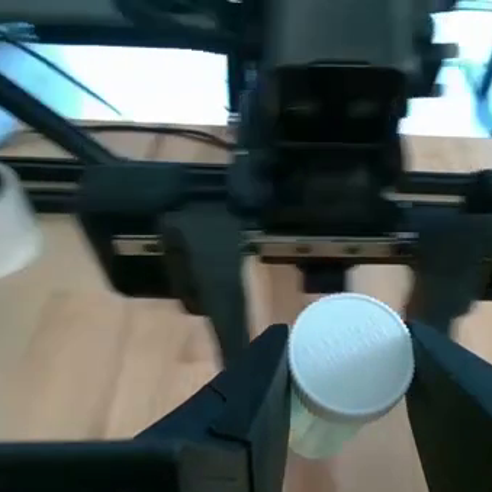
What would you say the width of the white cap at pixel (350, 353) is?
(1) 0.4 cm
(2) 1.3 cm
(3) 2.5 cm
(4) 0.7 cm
3
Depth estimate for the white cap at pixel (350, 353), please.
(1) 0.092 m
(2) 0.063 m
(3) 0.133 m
1
